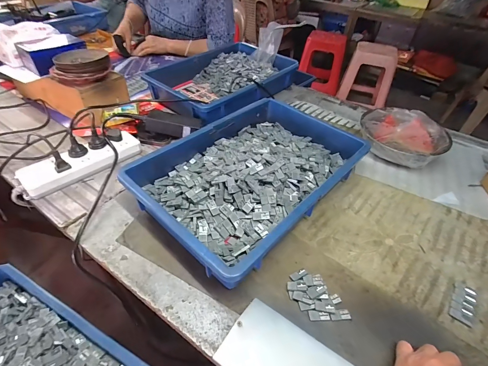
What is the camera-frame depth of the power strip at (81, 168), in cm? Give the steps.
Edges: (22, 185), (140, 143)
Physical span parallel to the image plane: about 26.9 cm
Apparent span = sqrt((140 - 22)^2 + (185 - 143)^2) = 125 px
Focal length: about 260 px
Depth = focal length * physical span / apparent span = 260 * 26.9 / 125 = 56.0 cm
